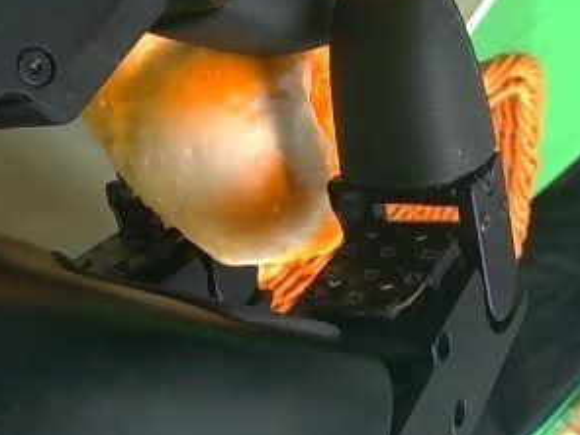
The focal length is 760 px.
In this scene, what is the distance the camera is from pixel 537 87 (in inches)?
11.71

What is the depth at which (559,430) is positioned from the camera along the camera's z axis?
2.955ft

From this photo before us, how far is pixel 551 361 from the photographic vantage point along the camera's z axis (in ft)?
2.82

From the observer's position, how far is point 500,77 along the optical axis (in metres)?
0.28

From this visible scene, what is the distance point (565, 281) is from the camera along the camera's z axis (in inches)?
35.25

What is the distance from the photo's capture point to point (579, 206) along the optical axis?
3.048ft
